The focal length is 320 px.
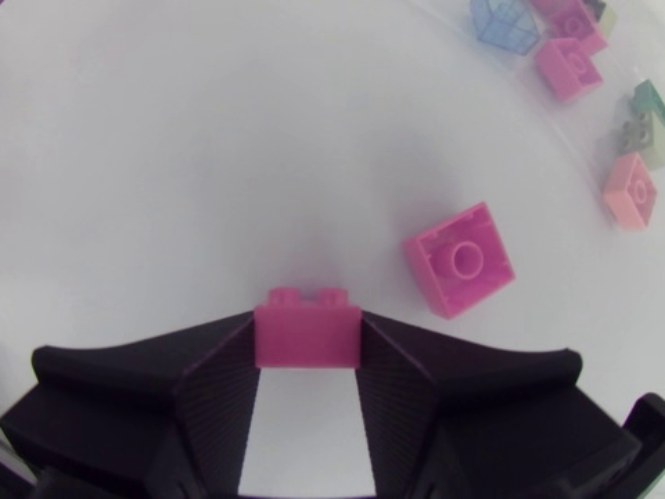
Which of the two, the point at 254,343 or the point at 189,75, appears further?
the point at 189,75

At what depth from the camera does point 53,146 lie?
11.9 cm

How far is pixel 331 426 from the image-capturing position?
11.8 cm

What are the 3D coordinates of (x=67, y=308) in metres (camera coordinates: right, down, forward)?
(-0.133, 0.032, 0.116)

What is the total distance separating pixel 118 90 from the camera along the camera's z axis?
0.123m

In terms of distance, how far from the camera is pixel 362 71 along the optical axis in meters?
0.127

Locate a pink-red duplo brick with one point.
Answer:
[306, 330]

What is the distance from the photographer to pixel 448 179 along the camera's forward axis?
12.6 centimetres

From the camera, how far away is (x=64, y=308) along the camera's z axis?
11.5 cm

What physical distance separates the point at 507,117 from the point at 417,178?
0.063 m

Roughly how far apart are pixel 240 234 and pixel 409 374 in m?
0.089

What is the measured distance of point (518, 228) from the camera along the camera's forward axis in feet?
0.415

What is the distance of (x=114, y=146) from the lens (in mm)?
121

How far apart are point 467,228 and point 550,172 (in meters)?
0.072

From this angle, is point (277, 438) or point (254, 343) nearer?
point (254, 343)

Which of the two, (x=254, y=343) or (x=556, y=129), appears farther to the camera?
(x=556, y=129)

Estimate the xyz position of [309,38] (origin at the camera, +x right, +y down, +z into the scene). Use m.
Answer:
(-0.010, -0.102, 0.128)

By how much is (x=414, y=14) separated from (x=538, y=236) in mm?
130
